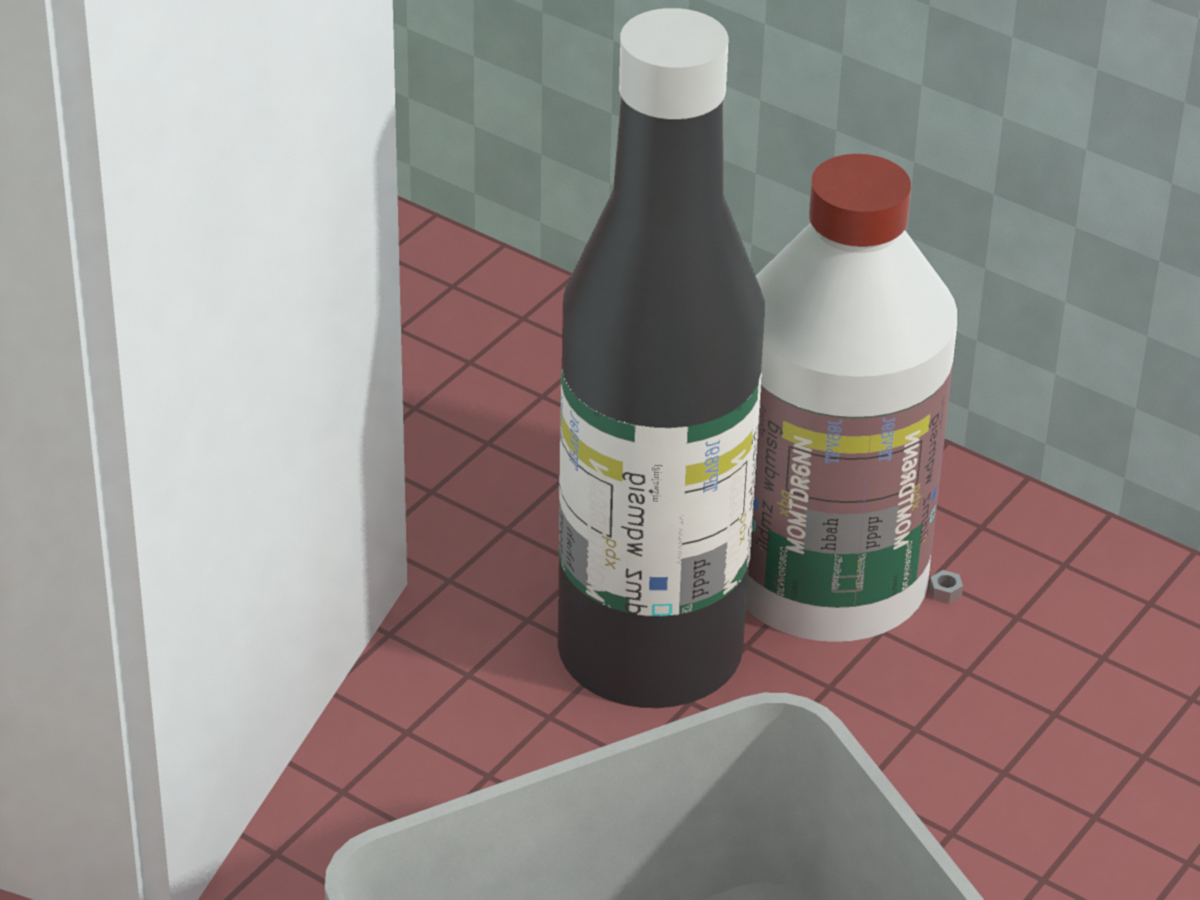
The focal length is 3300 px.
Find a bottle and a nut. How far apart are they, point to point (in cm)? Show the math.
Bottle: pixel (849, 412), depth ≈ 100.3 cm
Nut: pixel (948, 582), depth ≈ 108.5 cm
Offset across the image ≈ 6.7 cm
Depth offset = 108.5 - 100.3 = 8.2 cm
Distance = √(offset across the image² + depth offset²) = √(6.7² + 8.2²) = 10.6 cm
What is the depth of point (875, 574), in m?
1.05
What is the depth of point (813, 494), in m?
1.03
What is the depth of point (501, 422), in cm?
114.7
